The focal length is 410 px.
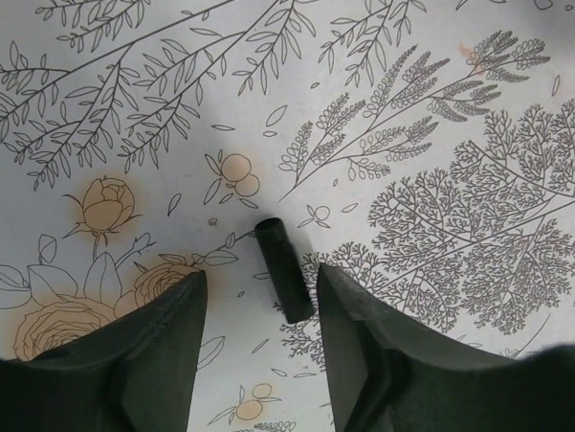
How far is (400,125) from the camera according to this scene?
15.0cm

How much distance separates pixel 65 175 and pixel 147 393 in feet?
0.270

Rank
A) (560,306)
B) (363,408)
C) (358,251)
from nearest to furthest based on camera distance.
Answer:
(363,408) → (358,251) → (560,306)

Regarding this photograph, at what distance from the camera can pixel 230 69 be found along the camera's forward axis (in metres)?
0.129

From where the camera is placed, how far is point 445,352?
75 millimetres

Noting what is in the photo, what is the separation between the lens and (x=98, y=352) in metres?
0.068

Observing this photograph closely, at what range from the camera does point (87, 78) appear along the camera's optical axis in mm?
120

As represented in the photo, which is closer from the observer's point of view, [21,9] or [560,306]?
[21,9]

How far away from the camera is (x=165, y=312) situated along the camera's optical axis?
9.4 cm

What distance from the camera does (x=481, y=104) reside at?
156mm

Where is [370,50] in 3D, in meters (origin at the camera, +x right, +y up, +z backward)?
(0.028, 0.055, -0.139)

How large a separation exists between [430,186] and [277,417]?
11.9 centimetres

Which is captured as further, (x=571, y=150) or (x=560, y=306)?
(x=560, y=306)

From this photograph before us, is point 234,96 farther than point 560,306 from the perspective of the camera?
No

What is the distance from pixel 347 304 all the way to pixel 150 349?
50mm

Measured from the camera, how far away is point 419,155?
0.157 meters

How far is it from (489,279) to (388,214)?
63mm

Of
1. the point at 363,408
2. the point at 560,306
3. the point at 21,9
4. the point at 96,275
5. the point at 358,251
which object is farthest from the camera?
the point at 560,306

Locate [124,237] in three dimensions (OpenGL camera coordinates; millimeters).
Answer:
(-56, -7, -138)

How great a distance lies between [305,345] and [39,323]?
102 mm

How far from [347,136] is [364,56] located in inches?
1.05

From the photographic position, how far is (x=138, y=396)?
69 millimetres

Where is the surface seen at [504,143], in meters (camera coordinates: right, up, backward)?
(0.085, 0.028, -0.164)
